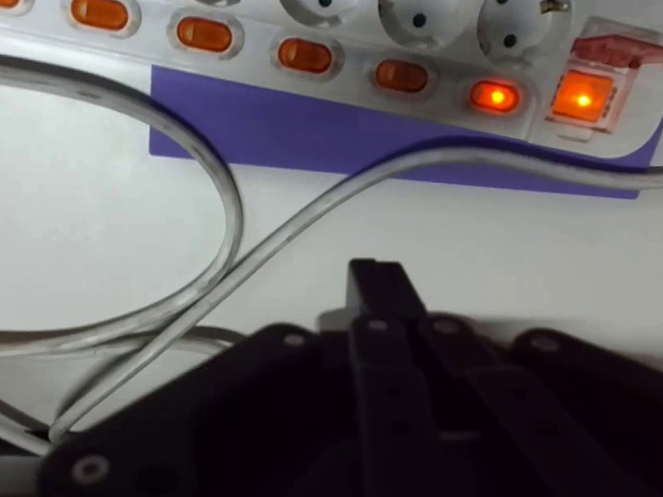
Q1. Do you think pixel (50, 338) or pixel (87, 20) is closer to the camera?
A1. Pixel (87, 20) is nearer.

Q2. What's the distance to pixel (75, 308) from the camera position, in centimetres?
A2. Pixel (75, 308) sits about 31.7 centimeters away.

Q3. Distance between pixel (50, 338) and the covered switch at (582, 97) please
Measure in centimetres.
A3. About 28.7 centimeters apart.

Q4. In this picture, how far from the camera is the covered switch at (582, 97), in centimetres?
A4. The depth is 26.8 centimeters.

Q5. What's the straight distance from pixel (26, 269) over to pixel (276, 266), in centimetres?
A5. approx 13.2 centimeters

